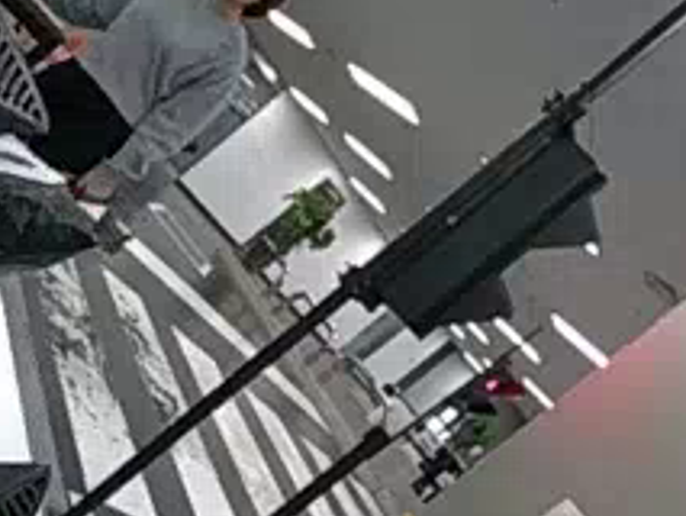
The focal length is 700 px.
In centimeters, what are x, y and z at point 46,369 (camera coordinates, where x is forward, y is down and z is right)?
(270.4, 44.6, -119.1)

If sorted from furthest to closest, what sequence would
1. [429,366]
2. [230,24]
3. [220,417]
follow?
[429,366] → [220,417] → [230,24]

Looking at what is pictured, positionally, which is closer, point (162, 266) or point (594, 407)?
point (594, 407)

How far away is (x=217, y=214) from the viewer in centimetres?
975.0

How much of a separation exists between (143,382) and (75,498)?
55.88 inches

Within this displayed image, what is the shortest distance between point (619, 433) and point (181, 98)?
168.8cm

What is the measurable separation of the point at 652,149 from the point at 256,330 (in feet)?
17.770

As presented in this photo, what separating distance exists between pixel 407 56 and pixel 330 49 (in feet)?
6.908

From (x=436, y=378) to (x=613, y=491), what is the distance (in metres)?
9.959

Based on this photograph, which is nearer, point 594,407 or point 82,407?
point 594,407

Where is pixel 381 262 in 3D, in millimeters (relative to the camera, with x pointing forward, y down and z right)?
(2077, 16, 108)

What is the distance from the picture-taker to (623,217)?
4.412 meters

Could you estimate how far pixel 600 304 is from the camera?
5.881 m

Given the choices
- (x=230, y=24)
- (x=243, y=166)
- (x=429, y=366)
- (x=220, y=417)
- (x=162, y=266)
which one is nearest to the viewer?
(x=230, y=24)

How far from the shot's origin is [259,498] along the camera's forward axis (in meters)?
3.891

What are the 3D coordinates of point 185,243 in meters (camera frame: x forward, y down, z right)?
(8.367, -0.172, -1.920)

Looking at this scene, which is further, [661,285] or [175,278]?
[175,278]

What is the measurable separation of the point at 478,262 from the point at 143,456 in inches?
44.23

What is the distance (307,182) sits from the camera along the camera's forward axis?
9.802 meters

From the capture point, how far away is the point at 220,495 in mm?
3374

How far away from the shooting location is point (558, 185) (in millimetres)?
2031

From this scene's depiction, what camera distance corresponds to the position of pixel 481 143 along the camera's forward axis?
5957 mm

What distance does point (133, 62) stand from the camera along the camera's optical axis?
208.7 centimetres
